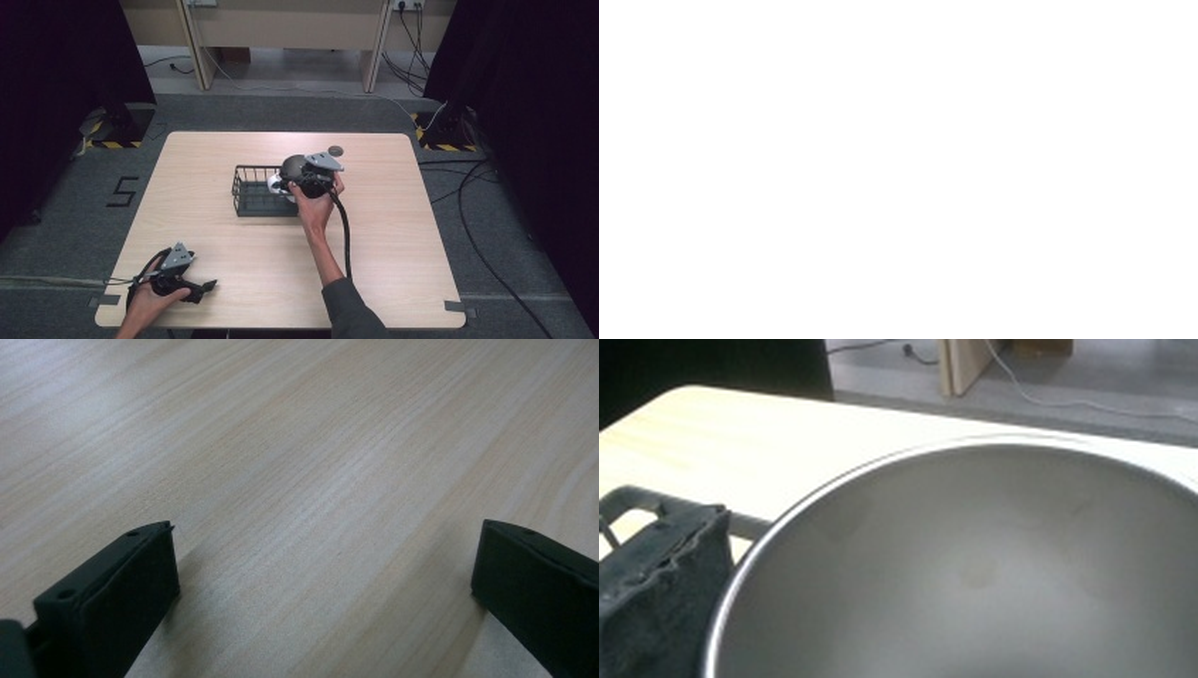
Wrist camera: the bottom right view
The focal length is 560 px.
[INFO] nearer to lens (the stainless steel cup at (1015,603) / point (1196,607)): Point (1196,607).
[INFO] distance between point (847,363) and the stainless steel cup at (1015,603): 2084 mm.
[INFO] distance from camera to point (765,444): 432 mm.
